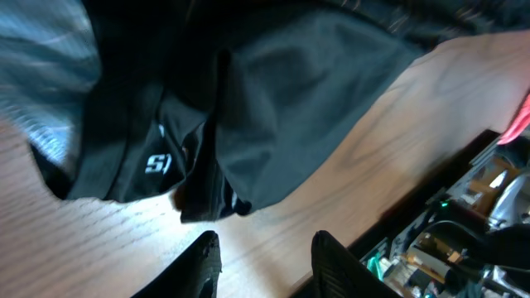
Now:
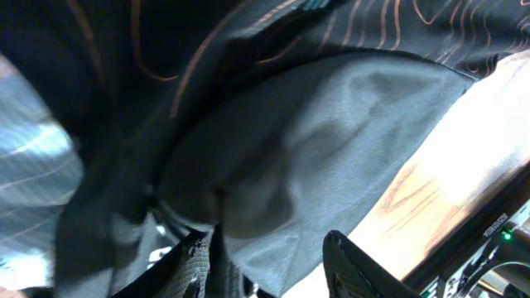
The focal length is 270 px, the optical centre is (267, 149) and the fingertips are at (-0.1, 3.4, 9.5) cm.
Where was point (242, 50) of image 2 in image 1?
out of view
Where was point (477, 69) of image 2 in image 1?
[419, 43]
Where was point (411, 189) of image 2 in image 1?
[368, 149]
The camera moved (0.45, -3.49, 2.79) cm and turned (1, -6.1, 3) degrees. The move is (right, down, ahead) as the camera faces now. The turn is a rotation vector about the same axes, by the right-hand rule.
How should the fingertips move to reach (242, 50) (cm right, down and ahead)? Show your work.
Match in image 1: out of view, so can't triangulate
Depth ≈ 9.4 cm
Right of the camera = (x - centre x) * depth / focal length = (242 - 267) * 9.4 / 270 = -0.9 cm
Down from the camera = (y - centre y) * depth / focal length = (50 - 149) * 9.4 / 270 = -3.4 cm
Offset = (right, down, depth) - fingertips = (-0.9, -3.4, 9.4) - (-0.1, 3.4, 9.5) = (-0.8, -6.8, -0.1) cm
Between the fingers? no
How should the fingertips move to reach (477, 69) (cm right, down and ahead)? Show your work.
Match in image 1: (419, 43)
Lens distortion: small
Without the rotation = (419, 43) rotated by (-1, 6.1, -3) degrees = (452, 32)
Parallax in y = 32 - 69 = -37 px
Pixels from centre = 32 - 149 = -117 px
Depth = (focal length * move down - pixels from centre * move ahead) / parallax = (270 * (-3.49) - (-117) * 2.79) / (-37) = (-942.3 - (-326.43)) / (-37) = -615.87 / (-37) = 16.6 cm
Right of the camera ≈ 13.1 cm
Down from the camera ≈ -5.0 cm
Offset = (right, down, depth) - fingertips = (13.1, -5.0, 16.6) - (-0.1, 3.4, 9.5) = (13.2, -8.4, 7.1) cm
Between the fingers? no
